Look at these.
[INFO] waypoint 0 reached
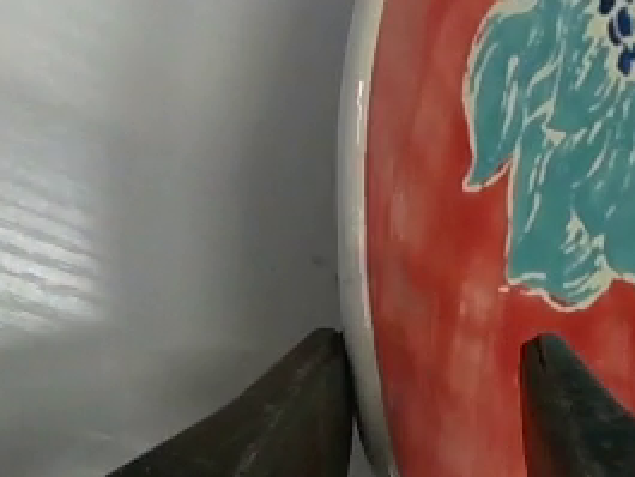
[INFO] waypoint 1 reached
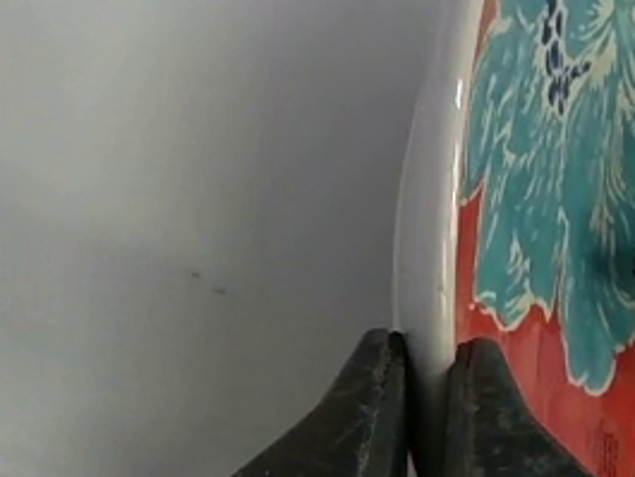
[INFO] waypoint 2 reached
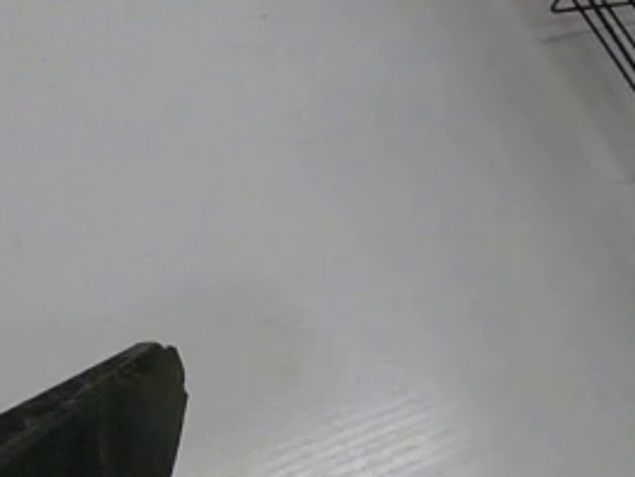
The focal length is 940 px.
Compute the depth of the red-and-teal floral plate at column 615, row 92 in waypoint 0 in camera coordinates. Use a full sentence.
The camera sees the red-and-teal floral plate at column 615, row 92 in waypoint 0 at a depth of 21.2 centimeters.

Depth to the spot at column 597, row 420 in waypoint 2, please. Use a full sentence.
Judging by eye, the spot at column 597, row 420 in waypoint 2 is 43.6 centimeters from the camera.

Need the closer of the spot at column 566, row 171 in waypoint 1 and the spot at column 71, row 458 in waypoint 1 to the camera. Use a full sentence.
The nearer to the camera, of the spot at column 566, row 171 in waypoint 1 and the spot at column 71, row 458 in waypoint 1, is the spot at column 71, row 458 in waypoint 1.

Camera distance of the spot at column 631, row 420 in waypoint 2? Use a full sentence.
In camera coordinates, the spot at column 631, row 420 in waypoint 2 has a depth of 44.2 centimeters.

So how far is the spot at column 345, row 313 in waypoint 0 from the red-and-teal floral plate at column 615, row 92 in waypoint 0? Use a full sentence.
A string stretched from the spot at column 345, row 313 in waypoint 0 to the red-and-teal floral plate at column 615, row 92 in waypoint 0 would measure 10.8 centimeters.

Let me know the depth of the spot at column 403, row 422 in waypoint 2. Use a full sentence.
The spot at column 403, row 422 in waypoint 2 has a depth from the camera of 40.6 centimeters.

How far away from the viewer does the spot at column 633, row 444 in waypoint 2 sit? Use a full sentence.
In camera coordinates, the spot at column 633, row 444 in waypoint 2 has a depth of 43.5 centimeters.

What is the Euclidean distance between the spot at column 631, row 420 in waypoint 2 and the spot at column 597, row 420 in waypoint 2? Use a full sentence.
The real-world distance between the spot at column 631, row 420 in waypoint 2 and the spot at column 597, row 420 in waypoint 2 is approximately 2.0 centimeters.

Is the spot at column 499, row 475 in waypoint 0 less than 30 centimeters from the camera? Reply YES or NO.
YES

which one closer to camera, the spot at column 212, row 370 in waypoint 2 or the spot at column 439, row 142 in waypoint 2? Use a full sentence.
Measured from the camera, the closer of the spot at column 212, row 370 in waypoint 2 and the spot at column 439, row 142 in waypoint 2 is the spot at column 212, row 370 in waypoint 2.

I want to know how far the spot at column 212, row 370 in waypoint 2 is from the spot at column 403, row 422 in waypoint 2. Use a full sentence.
The segment joining the spot at column 212, row 370 in waypoint 2 and the spot at column 403, row 422 in waypoint 2 has a length of 8.5 centimeters.

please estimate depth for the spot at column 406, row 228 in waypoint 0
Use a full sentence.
The depth at the spot at column 406, row 228 in waypoint 0 is 16.0 centimeters.

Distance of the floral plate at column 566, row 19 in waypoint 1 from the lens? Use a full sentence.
The floral plate at column 566, row 19 in waypoint 1 is at a depth of 23.7 centimeters.

